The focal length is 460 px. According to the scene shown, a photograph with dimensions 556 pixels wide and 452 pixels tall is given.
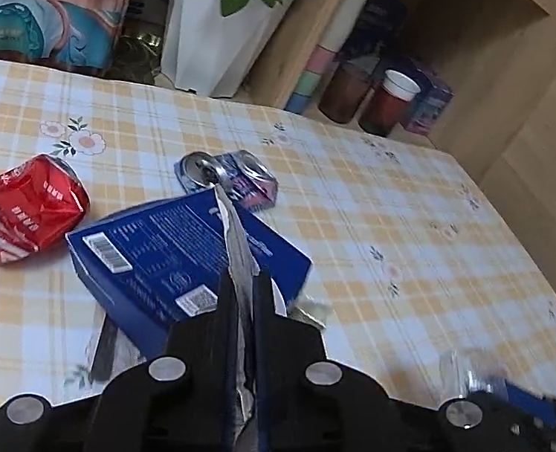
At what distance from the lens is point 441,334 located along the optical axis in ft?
1.515

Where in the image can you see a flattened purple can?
(235, 179)

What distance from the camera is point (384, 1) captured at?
86.8cm

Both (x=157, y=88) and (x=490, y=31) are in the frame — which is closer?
(x=157, y=88)

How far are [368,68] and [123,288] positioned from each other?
83.8 centimetres

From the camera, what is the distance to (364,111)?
802mm

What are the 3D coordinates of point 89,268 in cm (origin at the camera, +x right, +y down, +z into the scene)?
(-12.7, 3.2, 29.2)

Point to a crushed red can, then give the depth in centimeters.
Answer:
[19,207], 30.3 centimeters

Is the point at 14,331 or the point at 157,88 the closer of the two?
the point at 14,331

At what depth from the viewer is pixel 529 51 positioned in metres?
0.704

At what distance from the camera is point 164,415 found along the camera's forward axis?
7.3 centimetres

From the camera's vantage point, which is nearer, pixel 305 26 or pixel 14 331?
pixel 14 331

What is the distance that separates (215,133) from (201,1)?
17.1 centimetres

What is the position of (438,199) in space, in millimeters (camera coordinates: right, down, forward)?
(252, -36, 686)

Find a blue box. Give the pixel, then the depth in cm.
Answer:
(186, 256), 32.6 cm

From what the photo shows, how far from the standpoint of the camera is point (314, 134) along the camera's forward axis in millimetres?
648

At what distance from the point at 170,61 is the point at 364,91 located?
0.335 metres

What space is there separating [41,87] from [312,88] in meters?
0.408

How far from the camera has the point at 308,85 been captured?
2.240ft

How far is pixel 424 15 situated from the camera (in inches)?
36.32
